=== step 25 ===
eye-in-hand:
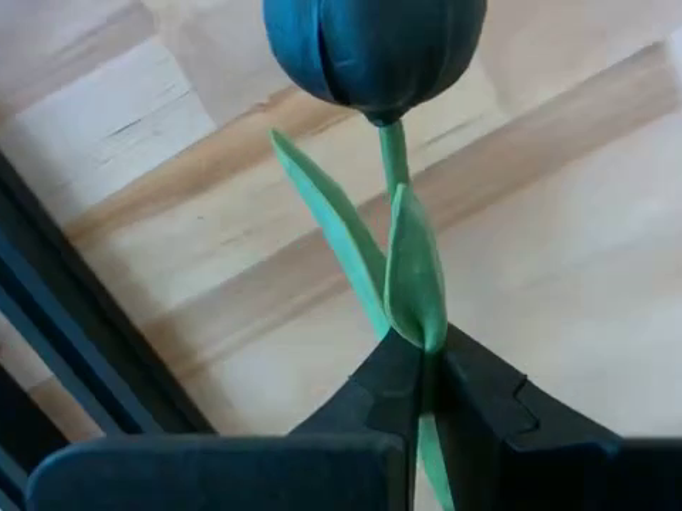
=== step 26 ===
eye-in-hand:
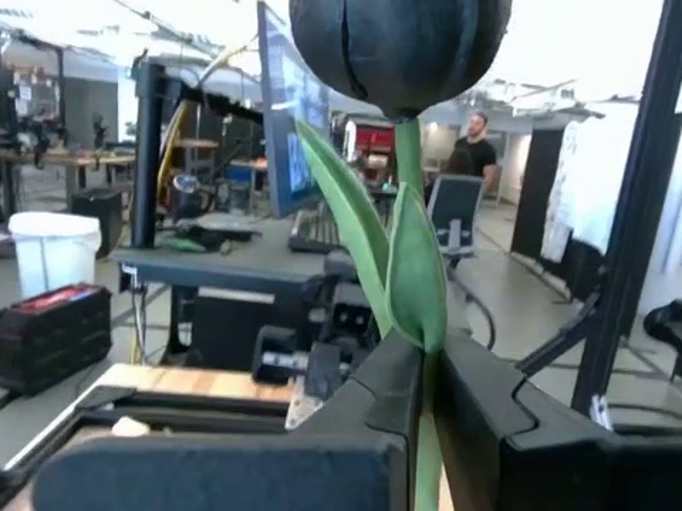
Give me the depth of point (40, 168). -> 413.0 centimeters.
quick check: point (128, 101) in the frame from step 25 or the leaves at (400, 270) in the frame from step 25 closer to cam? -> The leaves at (400, 270) in the frame from step 25.
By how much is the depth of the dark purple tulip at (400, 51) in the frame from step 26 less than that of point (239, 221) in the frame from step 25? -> 7.4 centimeters.
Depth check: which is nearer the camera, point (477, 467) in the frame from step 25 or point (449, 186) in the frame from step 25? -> Point (477, 467) in the frame from step 25.
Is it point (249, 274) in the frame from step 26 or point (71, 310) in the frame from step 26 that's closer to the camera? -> Point (249, 274) in the frame from step 26.
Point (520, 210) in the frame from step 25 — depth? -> 15.0 centimeters.
